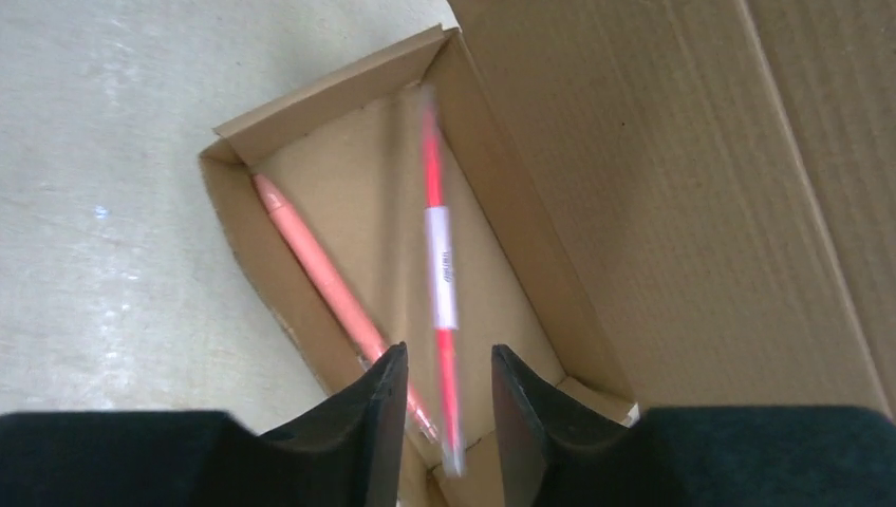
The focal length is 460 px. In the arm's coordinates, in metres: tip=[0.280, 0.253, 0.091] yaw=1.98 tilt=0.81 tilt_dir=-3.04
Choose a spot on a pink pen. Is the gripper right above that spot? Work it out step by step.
Pink pen: at (436, 210)
Going straight down, the gripper lands at: (402, 306)
Error right in the picture ≈ 0.016 m
Error up in the picture ≈ 0.047 m
Picture right, in the arm's axes = (cos(yaw), sin(yaw)) = (cos(1.98), sin(1.98)) = (-0.398, 0.917)
Picture up, in the arm's axes = (-sin(yaw), cos(yaw)) = (-0.917, -0.398)
Move = error right * picture right + error up * picture up = 0.016 * (-0.398, 0.917) + 0.047 * (-0.917, -0.398) = (-0.049, -0.004) m
Target = tip + move = (0.280, 0.253) + (-0.049, -0.004) = (0.231, 0.249) m
Length of the move = sqrt((-0.049)^2 + (-0.004)^2) = 0.049 m
Lined up (within 0.02 m)? 0.049 >= 0.02, so no
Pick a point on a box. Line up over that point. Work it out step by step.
Box: at (670, 129)
Going straight down, the gripper lands at: (402, 306)
Error right in the picture ≈ 0.053 m
Error up in the picture ≈ 0.064 m
Picture right, in the arm's axes = (cos(yaw), sin(yaw)) = (cos(1.98), sin(1.98)) = (-0.398, 0.917)
Picture up, in the arm's axes = (-sin(yaw), cos(yaw)) = (-0.917, -0.398)
Move = error right * picture right + error up * picture up = 0.053 * (-0.398, 0.917) + 0.064 * (-0.917, -0.398) = (-0.080, 0.023) m
Target = tip + move = (0.280, 0.253) + (-0.080, 0.023) = (0.200, 0.276) m
Length of the move = sqrt((-0.080)^2 + 0.023^2) = 0.083 m
Lined up already (within 0.02 m)? 0.083 >= 0.02, so no
